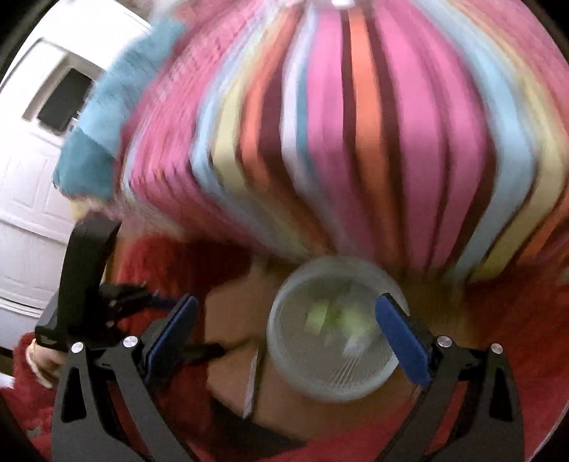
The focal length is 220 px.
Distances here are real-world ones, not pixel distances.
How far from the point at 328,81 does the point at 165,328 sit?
17.6 cm

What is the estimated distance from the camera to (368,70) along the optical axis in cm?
11.1

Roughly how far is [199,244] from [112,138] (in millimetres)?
323

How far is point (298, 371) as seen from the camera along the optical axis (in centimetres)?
36.1

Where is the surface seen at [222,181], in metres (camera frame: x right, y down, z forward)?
(-0.063, -0.050, 0.198)

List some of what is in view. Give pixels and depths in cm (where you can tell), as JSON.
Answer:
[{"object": "basket", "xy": [338, 377], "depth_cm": 35.7}, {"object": "blue fluffy cloth", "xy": [107, 117]}, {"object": "white panelled door", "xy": [32, 199]}]

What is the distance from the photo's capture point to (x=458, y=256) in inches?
7.45

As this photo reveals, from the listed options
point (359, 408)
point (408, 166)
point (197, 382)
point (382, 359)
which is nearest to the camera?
point (408, 166)

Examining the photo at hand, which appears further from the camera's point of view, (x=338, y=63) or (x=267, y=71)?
(x=267, y=71)

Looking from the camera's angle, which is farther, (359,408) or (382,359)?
(359,408)

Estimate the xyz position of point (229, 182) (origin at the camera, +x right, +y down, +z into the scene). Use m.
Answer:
(-0.055, -0.048, 0.196)

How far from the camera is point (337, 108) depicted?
122 mm

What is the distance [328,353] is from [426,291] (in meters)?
0.295

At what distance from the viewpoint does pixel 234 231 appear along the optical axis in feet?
1.058

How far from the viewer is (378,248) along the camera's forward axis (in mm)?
232

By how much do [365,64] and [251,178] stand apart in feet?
0.429

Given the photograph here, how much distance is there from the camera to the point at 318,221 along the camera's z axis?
218mm

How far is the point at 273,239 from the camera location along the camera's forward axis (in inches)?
12.20
